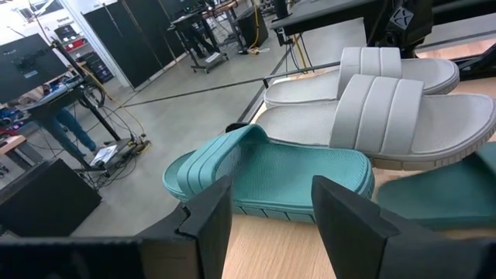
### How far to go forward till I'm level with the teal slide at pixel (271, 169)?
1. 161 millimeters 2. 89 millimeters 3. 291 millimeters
1

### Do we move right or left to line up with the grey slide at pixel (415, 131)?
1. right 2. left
1

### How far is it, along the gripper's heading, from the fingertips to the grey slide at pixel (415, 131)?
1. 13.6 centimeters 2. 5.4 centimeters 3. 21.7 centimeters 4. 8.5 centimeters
1

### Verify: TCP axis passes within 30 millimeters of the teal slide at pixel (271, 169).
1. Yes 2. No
2

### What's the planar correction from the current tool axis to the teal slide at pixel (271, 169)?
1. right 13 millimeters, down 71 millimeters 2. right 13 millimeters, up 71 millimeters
1

